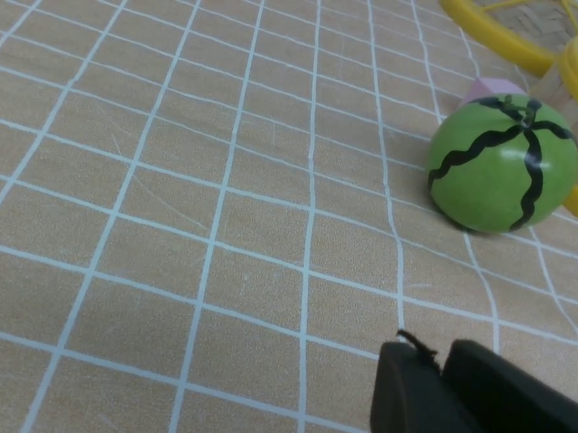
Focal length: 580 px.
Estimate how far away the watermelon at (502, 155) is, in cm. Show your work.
True size ≈ 7.3 cm
Endpoints: (502, 95), (502, 232)
Size in pixels = 232 − 95 = 137 px
Depth = focal length × true size ÷ size in pixels = 580 × 7.3 ÷ 137 = 30.9 cm
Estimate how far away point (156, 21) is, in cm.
40.3
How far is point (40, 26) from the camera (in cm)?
35.7
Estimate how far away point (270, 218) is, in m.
0.29
